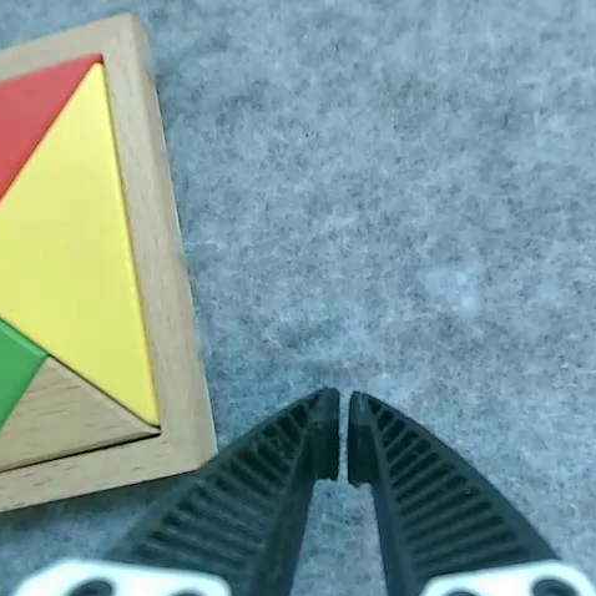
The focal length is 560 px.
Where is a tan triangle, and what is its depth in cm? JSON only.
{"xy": [64, 417], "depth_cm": 13.5}
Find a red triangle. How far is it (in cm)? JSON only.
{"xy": [8, 115], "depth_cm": 14.8}
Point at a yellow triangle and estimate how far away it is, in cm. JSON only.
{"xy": [50, 267], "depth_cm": 14.1}
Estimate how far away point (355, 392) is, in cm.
12.6
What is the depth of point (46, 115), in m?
0.147
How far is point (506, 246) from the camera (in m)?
0.140
